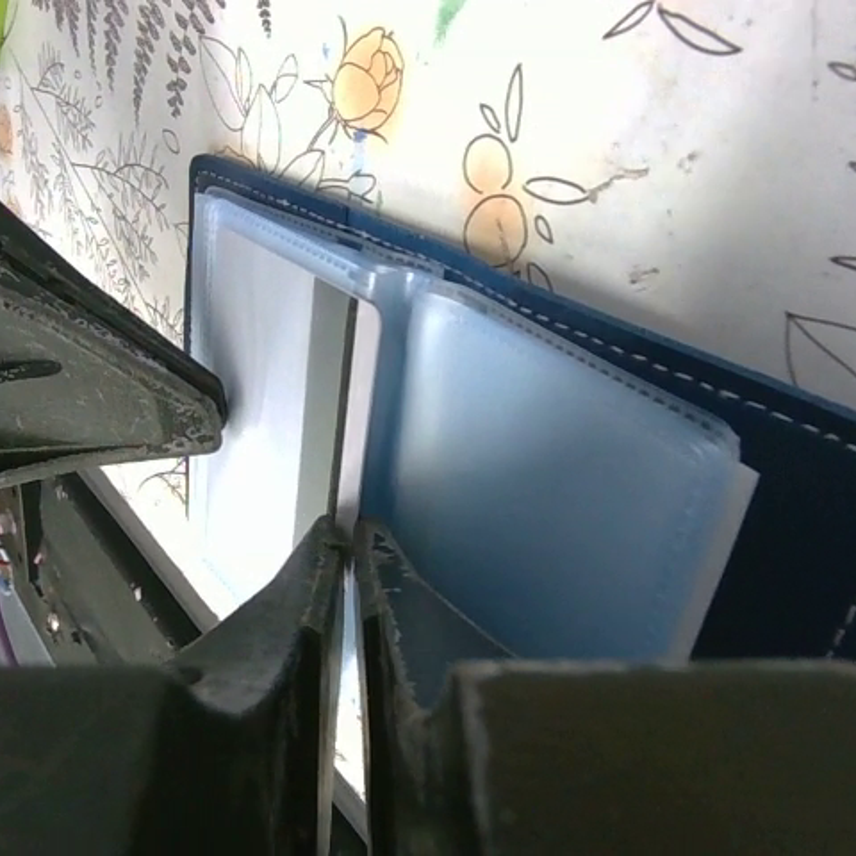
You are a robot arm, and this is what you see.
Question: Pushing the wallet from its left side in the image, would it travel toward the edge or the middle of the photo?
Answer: The edge.

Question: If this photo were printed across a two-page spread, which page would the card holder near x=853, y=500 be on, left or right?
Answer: Right.

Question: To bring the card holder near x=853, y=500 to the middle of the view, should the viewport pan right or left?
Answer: Right.

